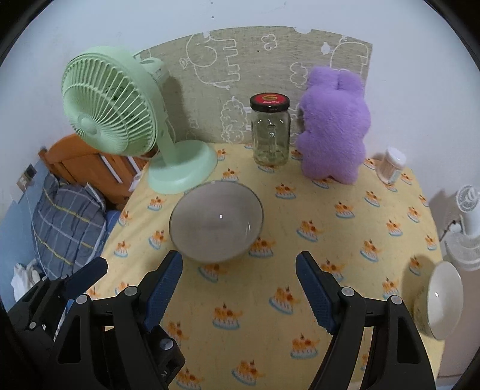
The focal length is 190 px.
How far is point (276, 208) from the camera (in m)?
0.315
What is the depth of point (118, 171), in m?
0.597
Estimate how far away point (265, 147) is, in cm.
33.5
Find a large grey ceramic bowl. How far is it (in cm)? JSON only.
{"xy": [215, 222], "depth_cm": 28.2}
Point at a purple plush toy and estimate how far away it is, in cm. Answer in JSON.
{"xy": [334, 107], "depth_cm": 24.8}
